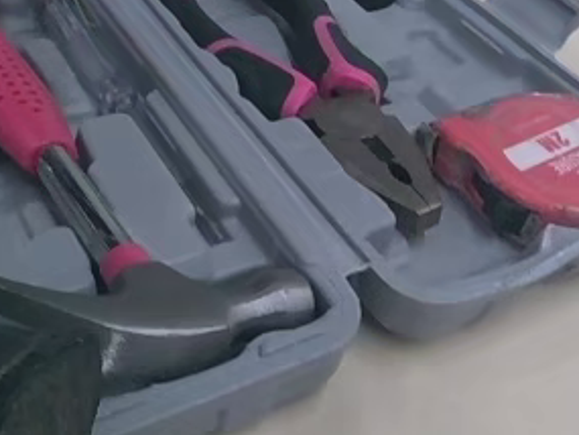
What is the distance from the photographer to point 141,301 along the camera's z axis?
176mm

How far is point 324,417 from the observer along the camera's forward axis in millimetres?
185

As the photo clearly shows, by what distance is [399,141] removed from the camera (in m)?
0.24

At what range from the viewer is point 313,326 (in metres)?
0.18

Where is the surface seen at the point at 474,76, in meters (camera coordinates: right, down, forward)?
(0.065, -0.049, 0.285)

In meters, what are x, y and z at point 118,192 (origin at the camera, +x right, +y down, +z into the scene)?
(-0.043, -0.006, 0.207)

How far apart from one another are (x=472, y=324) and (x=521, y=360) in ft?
0.05

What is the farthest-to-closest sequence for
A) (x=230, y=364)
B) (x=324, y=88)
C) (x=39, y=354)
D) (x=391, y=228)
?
1. (x=324, y=88)
2. (x=391, y=228)
3. (x=230, y=364)
4. (x=39, y=354)

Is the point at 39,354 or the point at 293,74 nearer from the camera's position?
the point at 39,354

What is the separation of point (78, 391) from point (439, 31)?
0.24 m

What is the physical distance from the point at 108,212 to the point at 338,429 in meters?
0.08

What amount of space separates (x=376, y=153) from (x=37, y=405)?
0.17 meters

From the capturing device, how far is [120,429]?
0.15 meters

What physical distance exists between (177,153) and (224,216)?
0.090 feet

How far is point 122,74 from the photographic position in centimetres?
25.1

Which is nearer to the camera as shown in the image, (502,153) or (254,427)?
(254,427)

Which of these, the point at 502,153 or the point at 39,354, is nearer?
the point at 39,354

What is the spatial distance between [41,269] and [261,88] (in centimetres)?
9.4

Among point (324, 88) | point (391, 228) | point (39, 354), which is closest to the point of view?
point (39, 354)

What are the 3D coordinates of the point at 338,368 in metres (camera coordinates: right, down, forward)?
(0.012, 0.038, 0.197)

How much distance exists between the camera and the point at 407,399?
7.52 inches

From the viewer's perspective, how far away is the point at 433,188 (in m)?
0.23

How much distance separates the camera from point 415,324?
19.8cm
